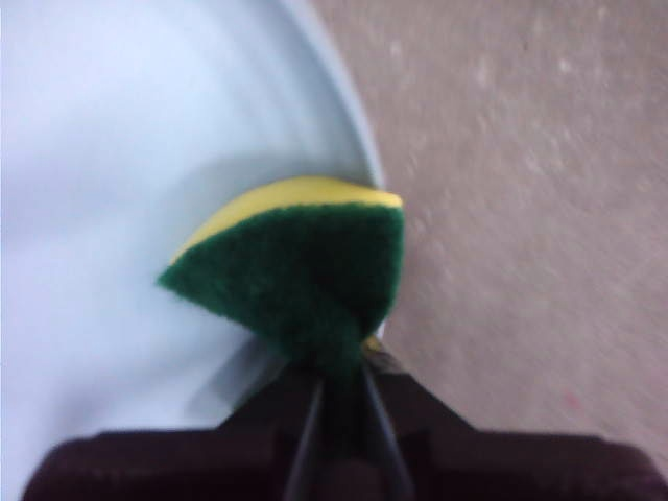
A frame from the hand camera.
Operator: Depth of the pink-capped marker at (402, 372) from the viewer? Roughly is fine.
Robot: No pink-capped marker in view
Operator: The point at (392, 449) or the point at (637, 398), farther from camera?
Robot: The point at (637, 398)
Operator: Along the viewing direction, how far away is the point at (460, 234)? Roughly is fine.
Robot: 338 millimetres
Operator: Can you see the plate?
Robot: Yep
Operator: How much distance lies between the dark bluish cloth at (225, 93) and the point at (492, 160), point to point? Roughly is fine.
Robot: No dark bluish cloth in this image
